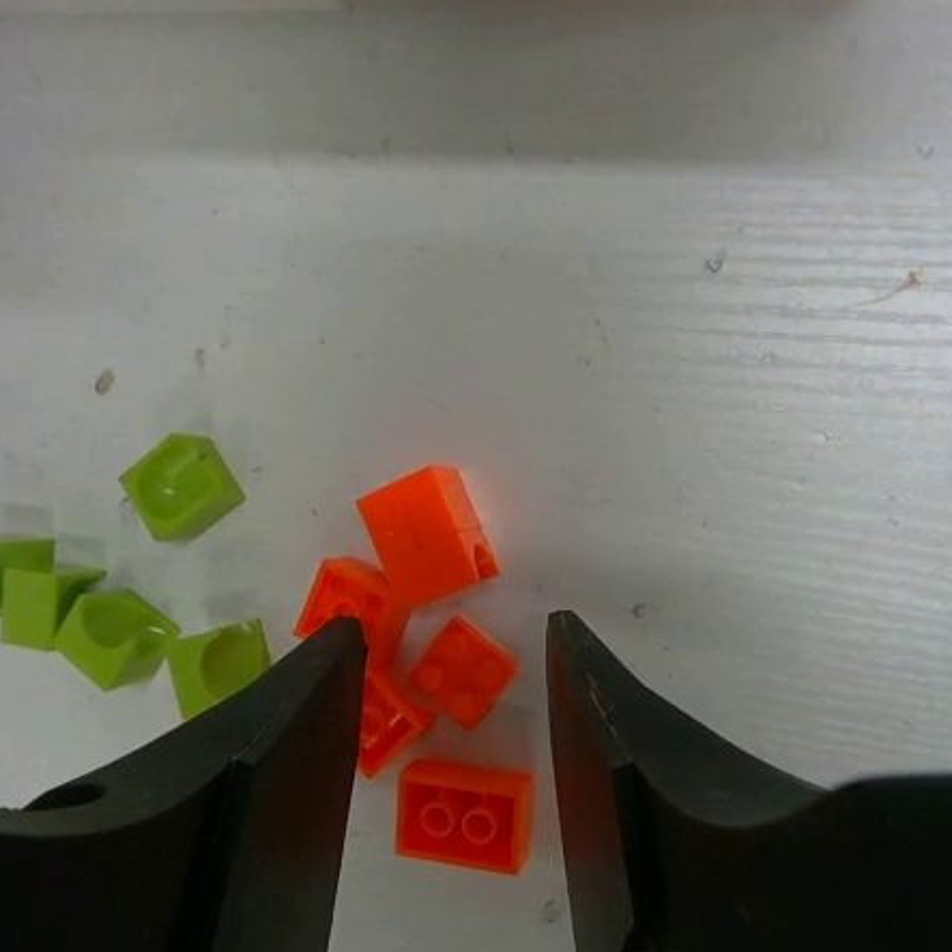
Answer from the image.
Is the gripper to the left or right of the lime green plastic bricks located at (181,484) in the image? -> Right.
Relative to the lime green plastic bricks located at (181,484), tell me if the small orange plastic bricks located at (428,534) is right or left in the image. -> Right.
